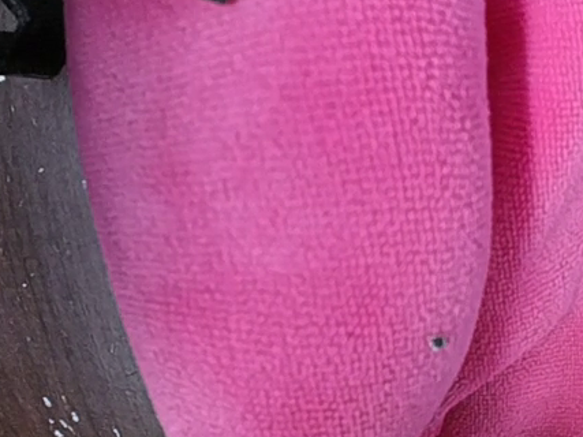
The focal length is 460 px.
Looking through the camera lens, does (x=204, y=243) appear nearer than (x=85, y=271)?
Yes

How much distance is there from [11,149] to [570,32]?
14.7cm

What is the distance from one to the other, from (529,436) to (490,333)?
38mm

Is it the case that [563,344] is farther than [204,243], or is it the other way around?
[563,344]

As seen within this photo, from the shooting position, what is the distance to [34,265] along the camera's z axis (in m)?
0.131

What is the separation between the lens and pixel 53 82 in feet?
0.379

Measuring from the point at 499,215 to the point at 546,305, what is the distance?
0.080ft

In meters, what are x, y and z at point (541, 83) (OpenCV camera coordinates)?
(0.041, -0.021, 0.066)

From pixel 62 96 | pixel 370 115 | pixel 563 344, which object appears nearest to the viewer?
pixel 370 115

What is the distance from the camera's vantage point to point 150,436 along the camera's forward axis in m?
0.134

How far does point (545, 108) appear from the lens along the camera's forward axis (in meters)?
0.067

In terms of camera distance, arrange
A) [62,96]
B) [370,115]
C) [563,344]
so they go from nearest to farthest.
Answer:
[370,115], [563,344], [62,96]

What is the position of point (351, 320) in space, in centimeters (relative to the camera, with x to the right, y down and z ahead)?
(0.7, 1.2, 5.5)

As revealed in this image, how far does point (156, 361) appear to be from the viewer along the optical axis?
67 mm

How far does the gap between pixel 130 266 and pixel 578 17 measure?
83mm

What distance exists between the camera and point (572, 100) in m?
0.065

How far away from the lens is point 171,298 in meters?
0.063

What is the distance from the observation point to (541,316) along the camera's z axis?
82 millimetres

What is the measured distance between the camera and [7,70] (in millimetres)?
87

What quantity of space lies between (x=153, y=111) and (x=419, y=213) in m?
0.038

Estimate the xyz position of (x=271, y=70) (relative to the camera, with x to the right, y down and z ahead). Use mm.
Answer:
(-2, -17, 53)

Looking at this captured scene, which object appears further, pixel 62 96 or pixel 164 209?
pixel 62 96

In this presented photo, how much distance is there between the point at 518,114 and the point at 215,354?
6.0 centimetres
